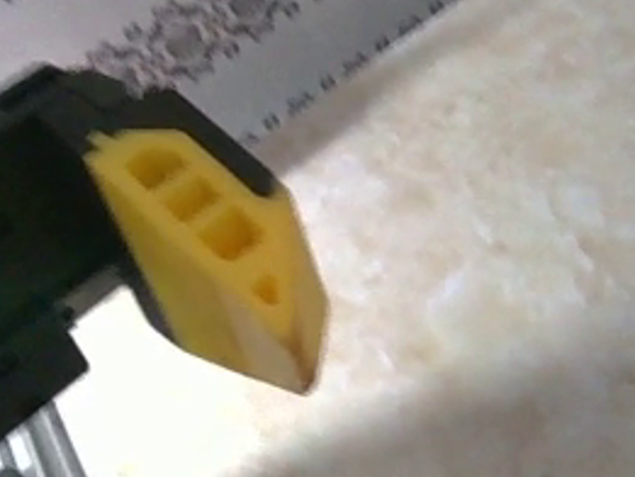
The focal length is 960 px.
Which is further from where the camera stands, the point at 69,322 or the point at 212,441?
the point at 212,441

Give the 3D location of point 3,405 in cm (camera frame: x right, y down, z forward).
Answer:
(-7.2, 3.8, 22.0)

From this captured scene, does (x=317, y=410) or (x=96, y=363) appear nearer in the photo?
(x=317, y=410)

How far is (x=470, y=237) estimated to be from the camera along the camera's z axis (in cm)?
57.8

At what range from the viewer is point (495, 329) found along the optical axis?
52.2cm

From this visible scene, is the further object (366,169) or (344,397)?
(366,169)

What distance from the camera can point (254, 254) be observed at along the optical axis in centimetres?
18.4

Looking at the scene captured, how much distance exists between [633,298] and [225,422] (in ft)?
0.78

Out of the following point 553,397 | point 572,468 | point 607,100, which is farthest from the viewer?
point 607,100

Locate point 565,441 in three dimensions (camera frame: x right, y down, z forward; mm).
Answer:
(119, 97, 457)

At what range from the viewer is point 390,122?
691 mm

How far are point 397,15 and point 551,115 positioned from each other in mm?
246

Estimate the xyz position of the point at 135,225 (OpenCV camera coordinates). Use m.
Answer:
(-0.037, -0.003, 0.198)

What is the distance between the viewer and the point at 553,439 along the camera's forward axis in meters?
0.46

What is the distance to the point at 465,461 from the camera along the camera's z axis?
0.47 m

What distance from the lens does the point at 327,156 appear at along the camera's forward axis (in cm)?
69.2

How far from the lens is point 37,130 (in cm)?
20.7

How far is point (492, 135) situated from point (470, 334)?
167 millimetres

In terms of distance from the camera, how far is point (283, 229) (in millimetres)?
186

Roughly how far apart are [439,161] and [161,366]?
22.5 cm

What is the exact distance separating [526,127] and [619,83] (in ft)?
0.22

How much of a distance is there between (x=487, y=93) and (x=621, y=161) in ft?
0.42

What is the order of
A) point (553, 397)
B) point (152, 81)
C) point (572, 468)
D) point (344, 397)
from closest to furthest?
point (572, 468), point (553, 397), point (344, 397), point (152, 81)
